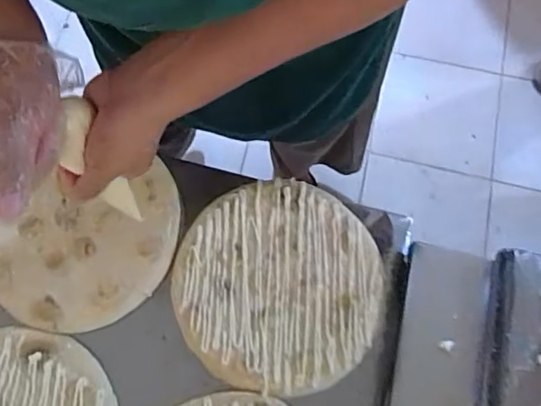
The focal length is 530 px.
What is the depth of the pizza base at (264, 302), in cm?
51.2
